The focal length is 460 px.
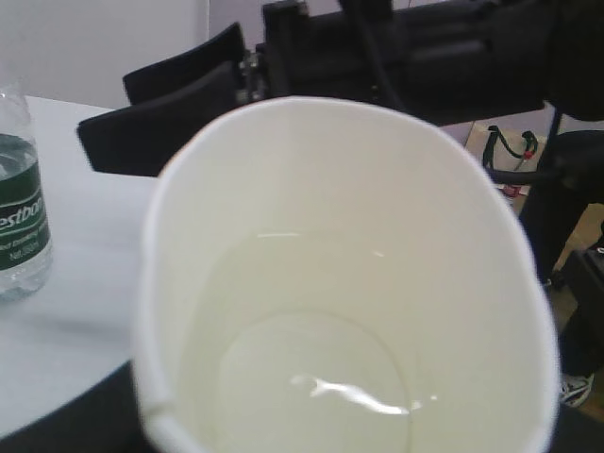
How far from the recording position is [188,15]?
4.894 feet

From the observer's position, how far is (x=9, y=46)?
72.7cm

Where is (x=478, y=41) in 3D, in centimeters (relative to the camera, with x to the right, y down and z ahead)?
(7.9, -7.5, 20.9)

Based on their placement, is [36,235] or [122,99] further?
[122,99]

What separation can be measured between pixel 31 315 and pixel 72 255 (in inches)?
2.14

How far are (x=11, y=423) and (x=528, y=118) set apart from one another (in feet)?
6.504

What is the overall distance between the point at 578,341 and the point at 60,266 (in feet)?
1.165

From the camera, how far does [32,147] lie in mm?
243

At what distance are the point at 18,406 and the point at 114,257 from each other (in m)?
0.113

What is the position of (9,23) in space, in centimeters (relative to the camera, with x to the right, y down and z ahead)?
(-44.9, -28.9, 71.9)

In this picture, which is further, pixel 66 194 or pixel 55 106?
pixel 55 106

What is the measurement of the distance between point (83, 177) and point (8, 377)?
0.630ft

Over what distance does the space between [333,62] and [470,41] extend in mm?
62

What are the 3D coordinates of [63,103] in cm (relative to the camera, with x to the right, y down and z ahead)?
(-25.3, -11.4, 49.6)

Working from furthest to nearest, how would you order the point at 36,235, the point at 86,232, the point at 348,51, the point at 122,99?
the point at 122,99
the point at 86,232
the point at 36,235
the point at 348,51

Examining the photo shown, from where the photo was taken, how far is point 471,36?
20.9cm

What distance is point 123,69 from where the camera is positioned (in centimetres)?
110.6

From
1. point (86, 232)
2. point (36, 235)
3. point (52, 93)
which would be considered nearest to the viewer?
point (36, 235)

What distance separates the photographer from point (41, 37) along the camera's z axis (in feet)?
2.621

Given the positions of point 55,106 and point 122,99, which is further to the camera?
point 122,99

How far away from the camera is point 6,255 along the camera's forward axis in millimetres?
239

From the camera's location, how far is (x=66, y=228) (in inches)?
13.16

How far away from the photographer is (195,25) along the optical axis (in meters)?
1.576
